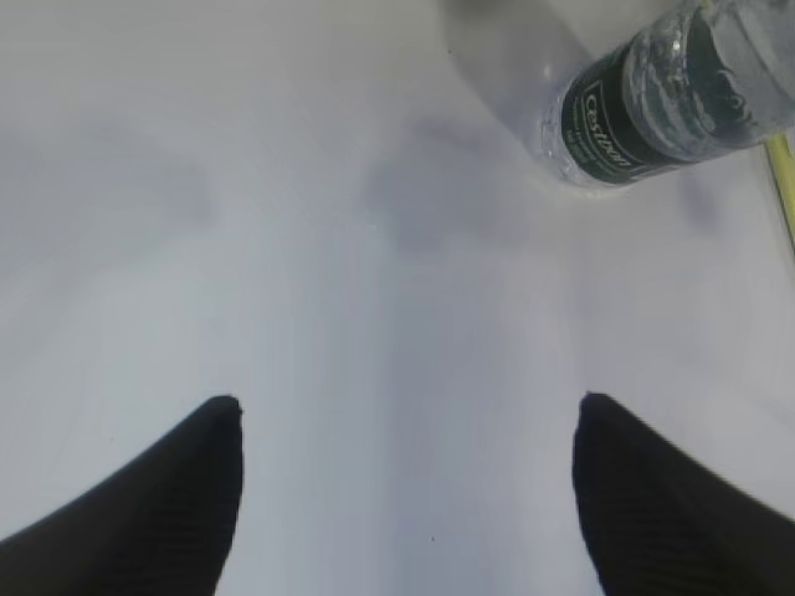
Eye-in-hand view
Query: How far apart are the fingertips and the bottle at (x=699, y=87)? Say it as you would aloud.
Result: sixteen centimetres
